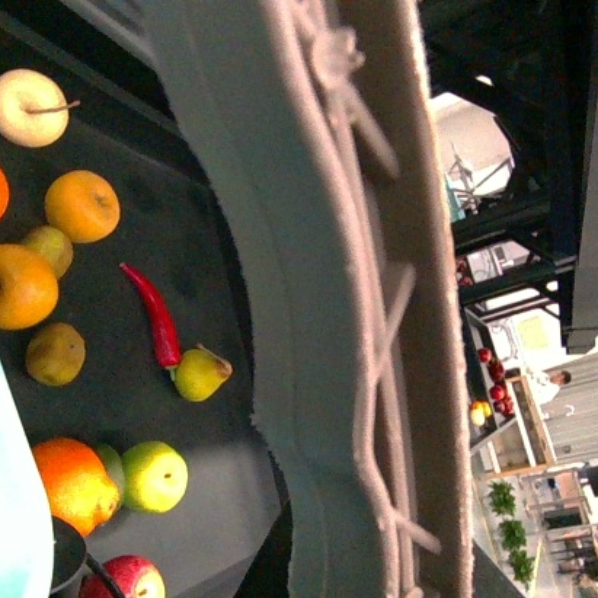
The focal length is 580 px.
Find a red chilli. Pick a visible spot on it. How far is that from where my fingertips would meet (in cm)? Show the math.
Where the fingertips would meet: pixel (352, 477), depth: about 10.2 cm
Red chilli: pixel (153, 315), depth: about 76.8 cm
Forward = object depth - fingertip depth = 76.8 - 10.2 = 66.6 cm
Right of the fingertips: about -20.5 cm
Down from the fingertips: about -7.4 cm
Distance = sqrt(forward^2 + right^2 + down^2) = sqrt(66.6^2 + (-20.5)^2 + (-7.4)^2) = 70.1 cm
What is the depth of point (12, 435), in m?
0.216
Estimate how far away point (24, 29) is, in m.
0.616
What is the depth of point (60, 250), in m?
0.612
